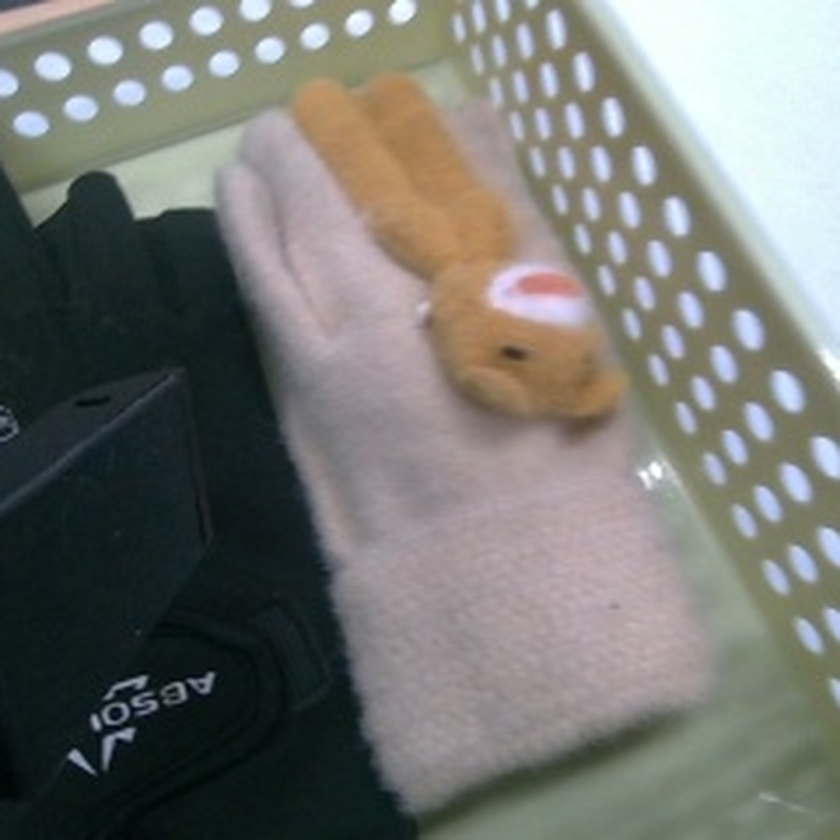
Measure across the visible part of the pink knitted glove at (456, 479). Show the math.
Actual size ≈ 13.8 cm
Opposite edges: (352, 209), (562, 751)
Size in pixels = √((562 − 352)² + (751 − 209)²) = 581 px
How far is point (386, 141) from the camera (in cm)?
21.9
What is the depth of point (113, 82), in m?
0.226
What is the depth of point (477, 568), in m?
0.159
